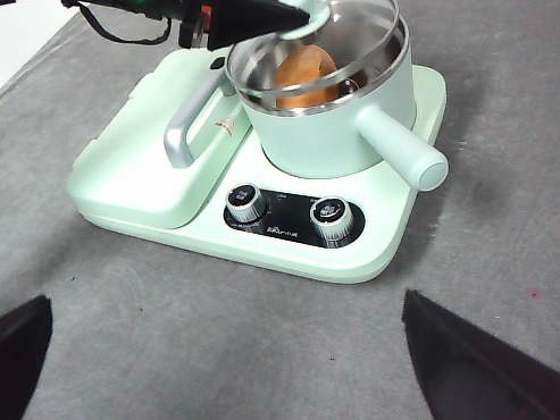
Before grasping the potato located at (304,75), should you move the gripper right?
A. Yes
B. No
A
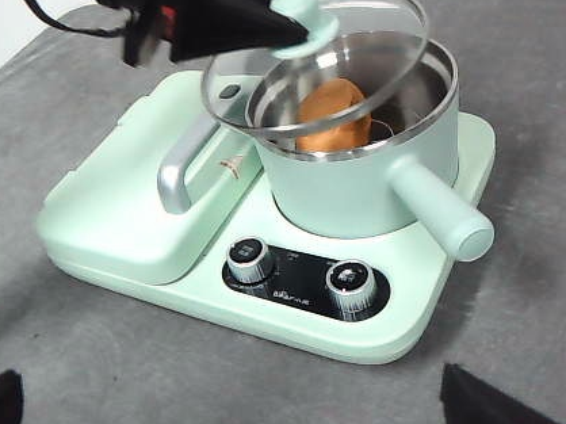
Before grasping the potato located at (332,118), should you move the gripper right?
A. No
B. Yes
B
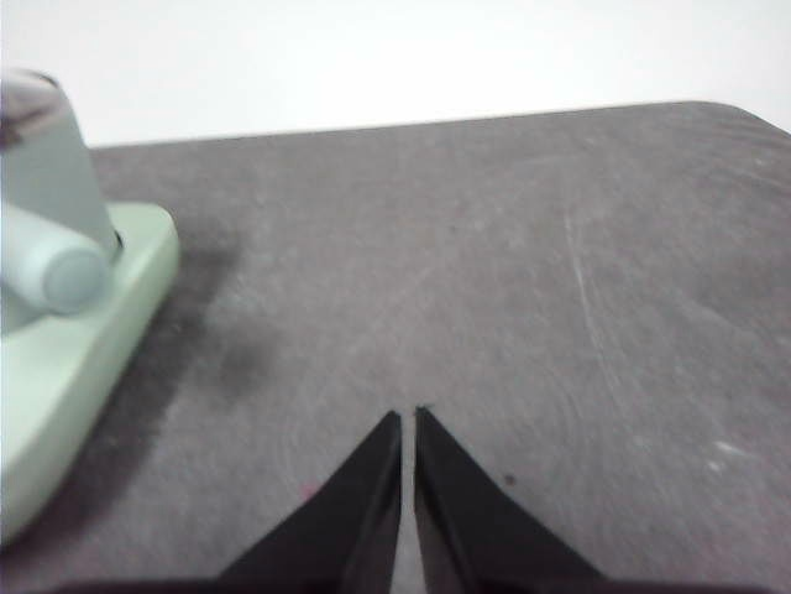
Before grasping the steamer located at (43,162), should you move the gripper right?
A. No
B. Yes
A
